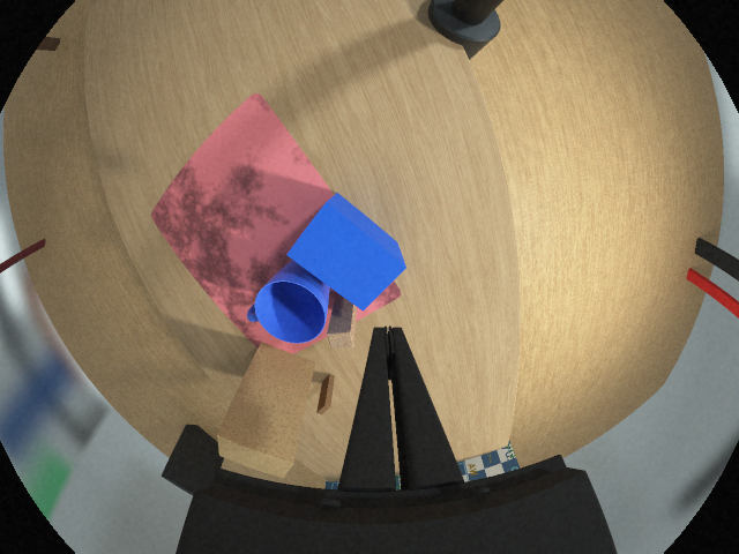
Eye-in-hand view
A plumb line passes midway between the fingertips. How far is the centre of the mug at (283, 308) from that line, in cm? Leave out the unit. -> 11.8
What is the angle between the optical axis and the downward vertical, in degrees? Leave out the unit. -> 25
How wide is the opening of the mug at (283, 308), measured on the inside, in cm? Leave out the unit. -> 7.8
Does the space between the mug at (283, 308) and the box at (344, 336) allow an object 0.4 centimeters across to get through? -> Yes.
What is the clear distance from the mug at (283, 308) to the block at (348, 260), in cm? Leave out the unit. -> 1.5
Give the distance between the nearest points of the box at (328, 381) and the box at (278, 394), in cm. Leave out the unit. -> 2.5
